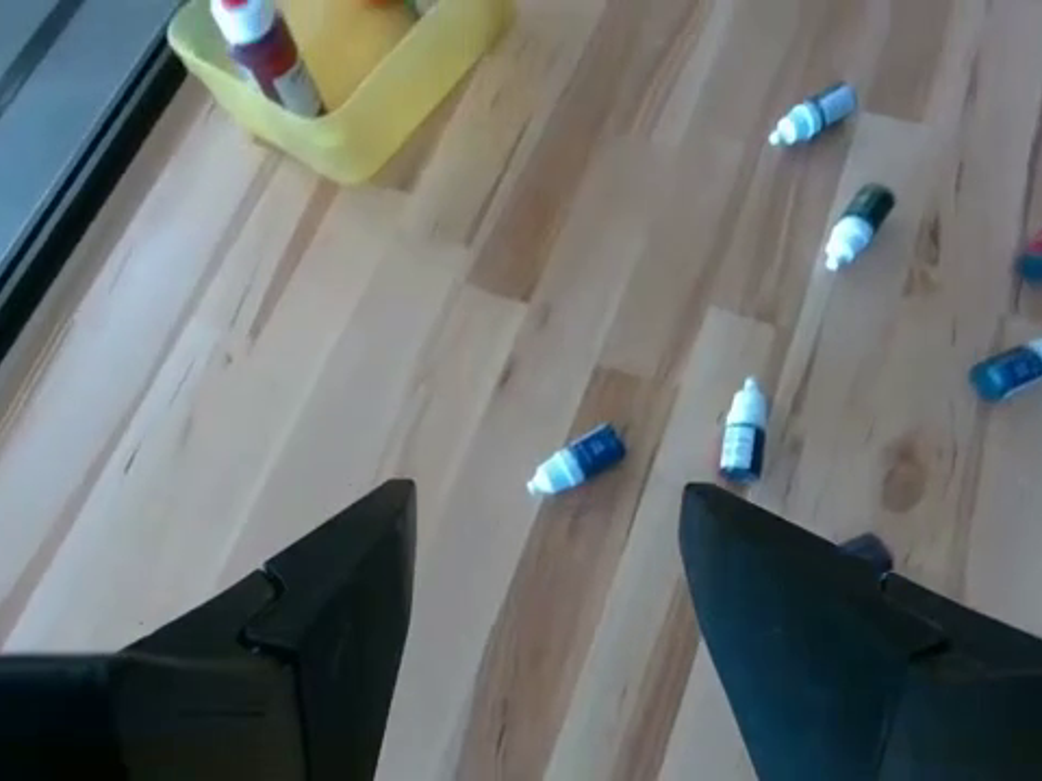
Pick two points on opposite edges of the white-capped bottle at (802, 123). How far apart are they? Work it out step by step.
True span ~ 5.0 cm
Edge pixels: (772, 142), (855, 90)
Span in the image = sqrt((855 - 772)**2 + (142 - 90)**2) = 98 px
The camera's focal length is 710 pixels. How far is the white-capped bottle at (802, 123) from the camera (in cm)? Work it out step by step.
Depth = focal length * true span / span in the image = 710 * 5.0 / 98 = 36.2 cm
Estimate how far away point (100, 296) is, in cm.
41.3
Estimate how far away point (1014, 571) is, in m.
0.308
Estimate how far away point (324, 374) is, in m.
0.379
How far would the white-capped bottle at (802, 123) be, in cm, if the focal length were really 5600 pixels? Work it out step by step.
Depth = focal length * true span / span in the image = 5600 * 5.0 / 98 = 285.7 cm
